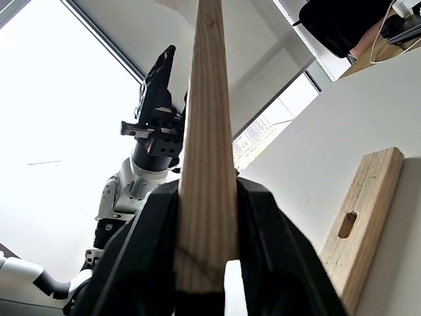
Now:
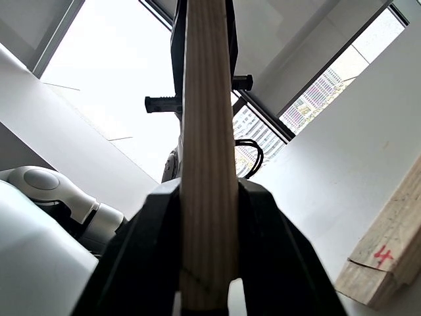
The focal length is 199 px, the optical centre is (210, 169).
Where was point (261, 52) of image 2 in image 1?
hidden
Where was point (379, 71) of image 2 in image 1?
[299, 129]
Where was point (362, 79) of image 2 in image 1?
[287, 133]
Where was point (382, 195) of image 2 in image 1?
hidden
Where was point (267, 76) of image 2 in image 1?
hidden
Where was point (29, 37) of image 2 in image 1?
out of view
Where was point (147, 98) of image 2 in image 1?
moved
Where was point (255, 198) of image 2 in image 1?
on the gripper
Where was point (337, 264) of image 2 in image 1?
out of view
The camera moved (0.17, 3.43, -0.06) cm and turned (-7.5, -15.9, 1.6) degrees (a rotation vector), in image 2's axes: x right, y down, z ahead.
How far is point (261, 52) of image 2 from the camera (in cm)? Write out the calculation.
Same point in image 1: hidden, so can't triangulate
Estimated depth ≈ 134.8 cm
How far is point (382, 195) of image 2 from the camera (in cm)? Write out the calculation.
Same point in image 1: hidden, so can't triangulate
Estimated depth ≈ 20.1 cm
